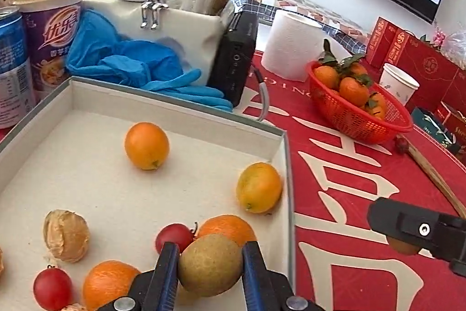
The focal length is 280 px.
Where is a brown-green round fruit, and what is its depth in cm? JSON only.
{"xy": [209, 267], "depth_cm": 10.4}
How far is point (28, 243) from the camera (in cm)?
15.1
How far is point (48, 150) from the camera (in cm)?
21.0
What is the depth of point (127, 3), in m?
0.245
